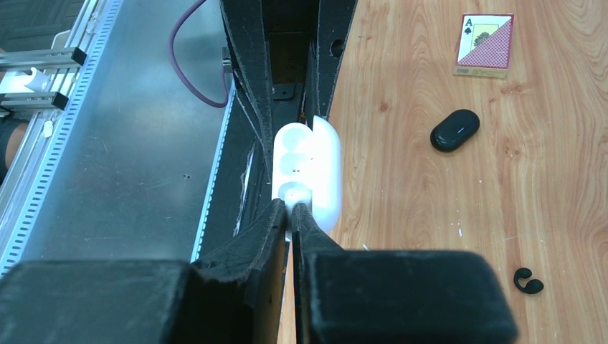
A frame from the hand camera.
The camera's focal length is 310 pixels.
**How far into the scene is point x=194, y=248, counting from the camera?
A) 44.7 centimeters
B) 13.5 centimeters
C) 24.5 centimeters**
A)

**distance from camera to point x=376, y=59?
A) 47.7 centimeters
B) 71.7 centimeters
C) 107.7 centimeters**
A)

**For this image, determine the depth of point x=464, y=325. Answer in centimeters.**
2.9 centimeters

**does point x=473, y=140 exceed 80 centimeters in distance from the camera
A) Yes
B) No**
B)

